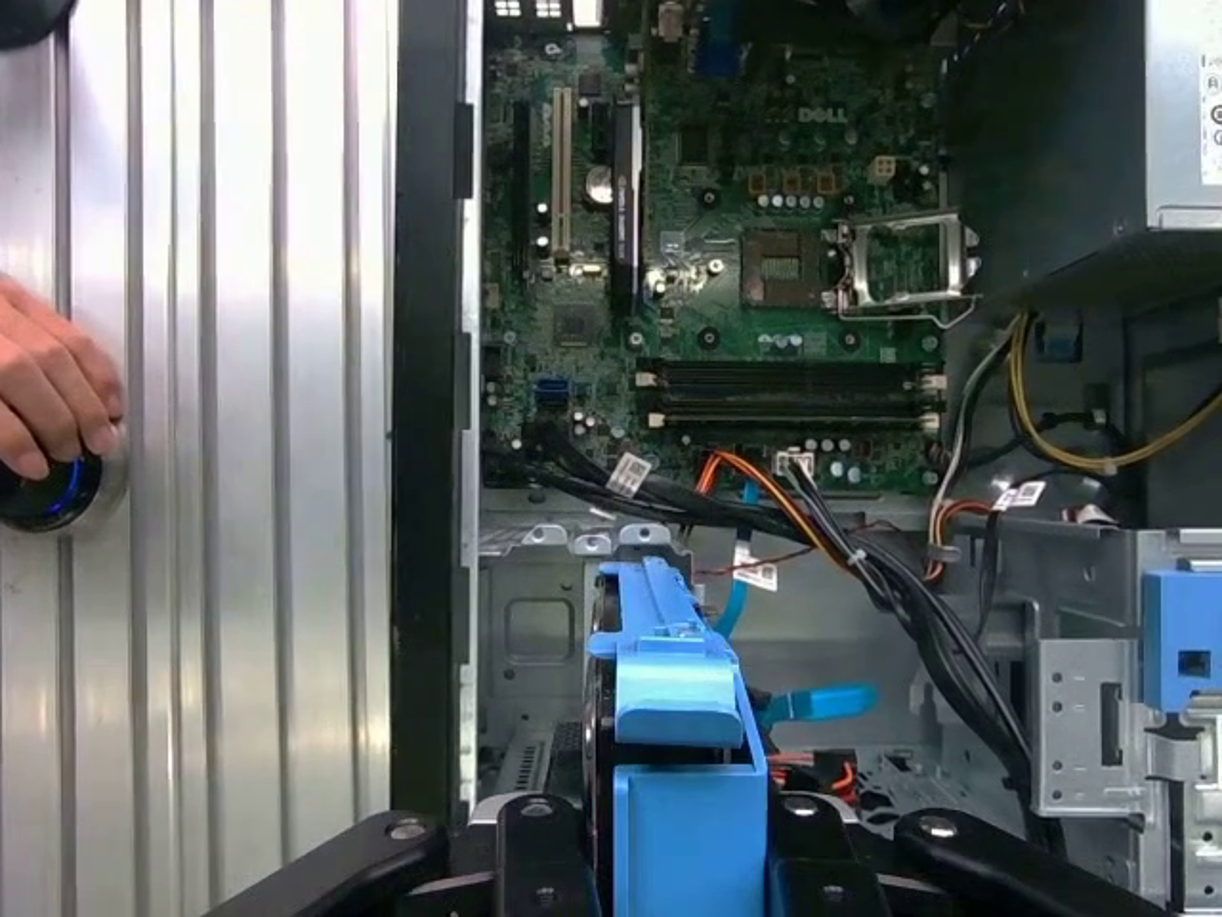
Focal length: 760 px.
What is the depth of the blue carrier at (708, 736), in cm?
11.2
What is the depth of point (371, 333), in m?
0.420
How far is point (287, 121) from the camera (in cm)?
41.9
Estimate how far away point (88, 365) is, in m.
0.397
